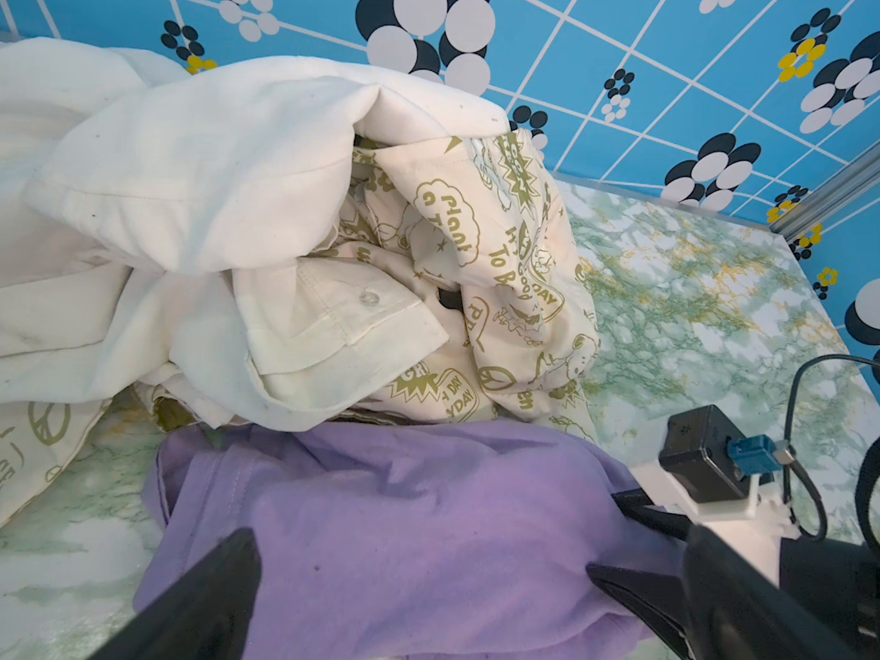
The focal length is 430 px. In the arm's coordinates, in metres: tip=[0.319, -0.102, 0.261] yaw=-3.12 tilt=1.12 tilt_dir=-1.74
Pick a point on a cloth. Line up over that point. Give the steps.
Cloth: at (412, 530)
Spot straight below the gripper: (328, 605)
Offset right in the picture ≈ 0.041 m
Offset up in the picture ≈ 0.035 m
Picture right, in the arm's axes = (cos(yaw), sin(yaw)) = (cos(-3.12), sin(-3.12)) = (-1.000, -0.022)
Picture up, in the arm's axes = (-sin(yaw), cos(yaw)) = (0.022, -1.000)
Move = offset right * picture right + offset up * picture up = 0.041 * (-1.000, -0.022) + 0.035 * (0.022, -1.000) = (-0.040, -0.036) m
New position = tip + move = (0.319, -0.102) + (-0.040, -0.036) = (0.279, -0.138) m
Distance to move = sqrt((-0.040)^2 + (-0.036)^2) = 0.054 m
Lined up before moving (within 0.02 m)? 0.054 >= 0.02, so no
